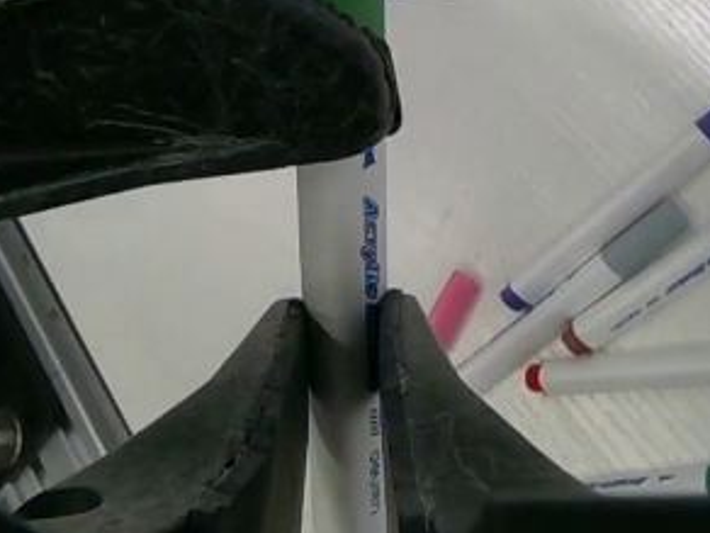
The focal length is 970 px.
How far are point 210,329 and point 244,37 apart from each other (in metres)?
0.349

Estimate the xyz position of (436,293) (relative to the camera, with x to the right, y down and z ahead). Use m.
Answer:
(0.032, 0.010, 0.373)

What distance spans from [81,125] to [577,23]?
27.6 cm

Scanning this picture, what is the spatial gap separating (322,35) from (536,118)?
0.270 meters

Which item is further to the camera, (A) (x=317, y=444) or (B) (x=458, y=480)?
(A) (x=317, y=444)

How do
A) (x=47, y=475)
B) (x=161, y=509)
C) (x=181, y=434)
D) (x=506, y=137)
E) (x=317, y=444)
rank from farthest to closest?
(x=47, y=475)
(x=506, y=137)
(x=317, y=444)
(x=181, y=434)
(x=161, y=509)

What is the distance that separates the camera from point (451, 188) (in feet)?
1.225

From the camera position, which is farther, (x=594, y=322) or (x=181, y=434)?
(x=594, y=322)

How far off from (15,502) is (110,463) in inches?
17.54

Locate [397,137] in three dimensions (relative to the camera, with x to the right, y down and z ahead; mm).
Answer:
(17, -53, 389)

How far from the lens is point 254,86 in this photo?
100 millimetres

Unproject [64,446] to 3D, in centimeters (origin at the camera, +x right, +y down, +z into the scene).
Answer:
(-14.1, 8.7, 47.8)

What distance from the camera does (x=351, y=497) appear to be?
153 mm

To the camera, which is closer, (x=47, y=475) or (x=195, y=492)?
(x=195, y=492)

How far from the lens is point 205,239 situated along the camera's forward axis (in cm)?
44.4

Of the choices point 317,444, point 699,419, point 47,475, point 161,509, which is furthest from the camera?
point 47,475

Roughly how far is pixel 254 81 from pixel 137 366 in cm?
37.9

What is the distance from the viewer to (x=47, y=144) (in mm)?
110

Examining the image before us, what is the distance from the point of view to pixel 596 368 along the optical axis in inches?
12.92

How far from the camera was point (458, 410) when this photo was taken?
3.85 inches

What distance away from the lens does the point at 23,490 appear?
0.492 m

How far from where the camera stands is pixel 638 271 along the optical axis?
324 millimetres

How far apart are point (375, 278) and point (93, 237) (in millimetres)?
374
